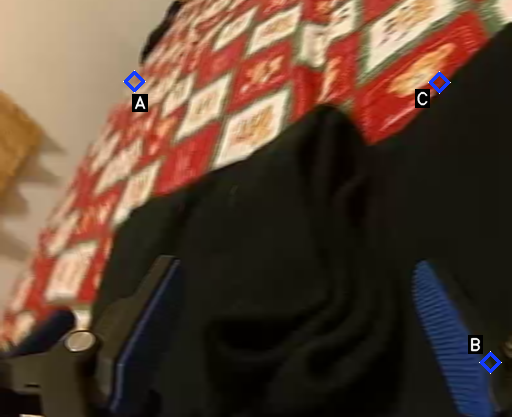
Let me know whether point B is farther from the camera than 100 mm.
Nope

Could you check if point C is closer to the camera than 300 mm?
Yep

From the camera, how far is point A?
1055 mm

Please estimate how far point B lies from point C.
149 mm

